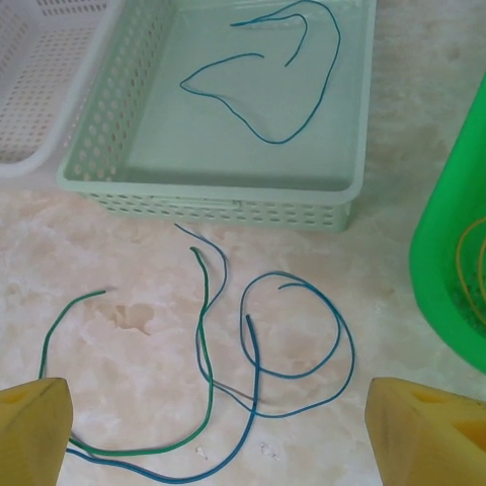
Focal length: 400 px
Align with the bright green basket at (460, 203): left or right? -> From what I can see, right.
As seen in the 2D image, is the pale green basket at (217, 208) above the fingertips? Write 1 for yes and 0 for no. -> 1.
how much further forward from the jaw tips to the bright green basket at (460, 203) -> The bright green basket at (460, 203): 0.16 m.
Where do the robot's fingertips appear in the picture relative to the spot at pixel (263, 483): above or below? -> The robot's fingertips appear above the spot at pixel (263, 483) in the picture.
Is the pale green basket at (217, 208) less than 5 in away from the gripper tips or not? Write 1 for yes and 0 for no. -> 0
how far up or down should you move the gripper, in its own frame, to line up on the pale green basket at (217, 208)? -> It's 0.04 m down.
